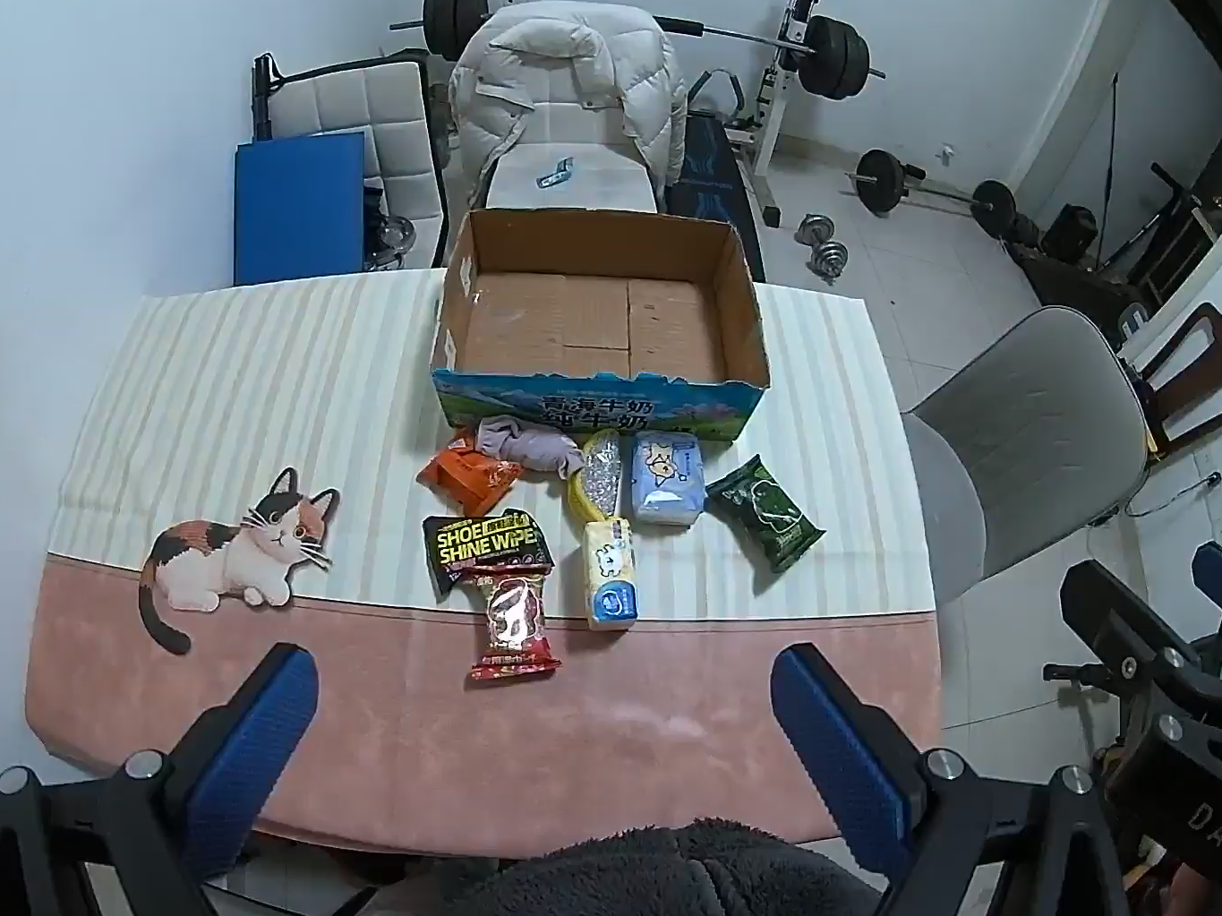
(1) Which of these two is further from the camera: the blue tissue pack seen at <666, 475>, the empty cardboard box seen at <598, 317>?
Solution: My answer is the empty cardboard box.
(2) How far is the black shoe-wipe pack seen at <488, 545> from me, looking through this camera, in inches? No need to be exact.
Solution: Close to 21 in.
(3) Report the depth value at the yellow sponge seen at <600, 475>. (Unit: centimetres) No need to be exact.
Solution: It's roughly 55 cm from the lens.
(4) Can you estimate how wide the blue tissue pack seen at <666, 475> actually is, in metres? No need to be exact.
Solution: Somewhere near 0.08 m.
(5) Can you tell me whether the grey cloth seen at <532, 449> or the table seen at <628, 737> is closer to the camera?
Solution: The table is nearer the lens.
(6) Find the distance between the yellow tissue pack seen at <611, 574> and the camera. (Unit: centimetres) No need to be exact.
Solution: I'd estimate 48 cm.
